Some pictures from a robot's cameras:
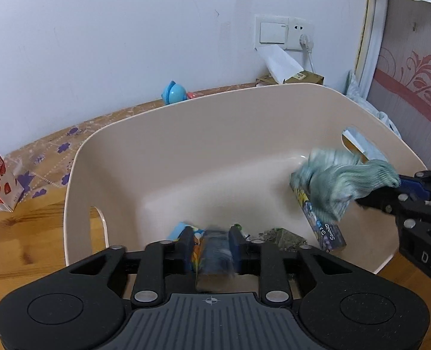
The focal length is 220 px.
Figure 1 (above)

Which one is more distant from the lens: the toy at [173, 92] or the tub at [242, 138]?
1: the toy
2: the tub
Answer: 1
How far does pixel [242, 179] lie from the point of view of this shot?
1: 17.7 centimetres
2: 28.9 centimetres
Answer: 2
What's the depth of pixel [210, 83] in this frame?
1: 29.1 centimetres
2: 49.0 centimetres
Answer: 2
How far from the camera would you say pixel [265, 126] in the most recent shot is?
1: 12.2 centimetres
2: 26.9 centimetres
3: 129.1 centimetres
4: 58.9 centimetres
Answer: 2
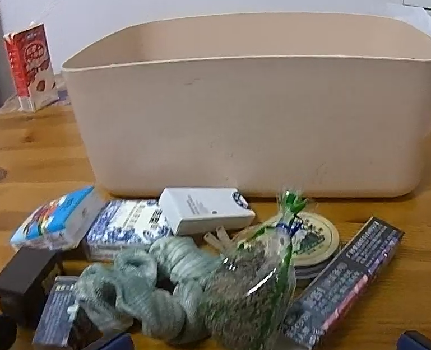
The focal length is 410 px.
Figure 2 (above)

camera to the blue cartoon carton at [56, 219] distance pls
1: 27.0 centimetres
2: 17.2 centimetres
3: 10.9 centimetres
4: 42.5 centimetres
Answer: 1
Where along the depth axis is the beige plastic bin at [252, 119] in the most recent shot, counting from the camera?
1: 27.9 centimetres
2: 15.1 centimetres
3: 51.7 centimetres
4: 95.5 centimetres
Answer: 1
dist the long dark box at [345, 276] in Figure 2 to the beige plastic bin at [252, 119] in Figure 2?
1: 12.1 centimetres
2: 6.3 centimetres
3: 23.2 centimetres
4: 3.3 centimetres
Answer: 1
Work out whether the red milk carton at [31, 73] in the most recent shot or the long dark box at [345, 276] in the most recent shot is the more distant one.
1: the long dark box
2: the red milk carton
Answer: 2
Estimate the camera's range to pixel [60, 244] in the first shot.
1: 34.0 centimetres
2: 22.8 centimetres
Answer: 2
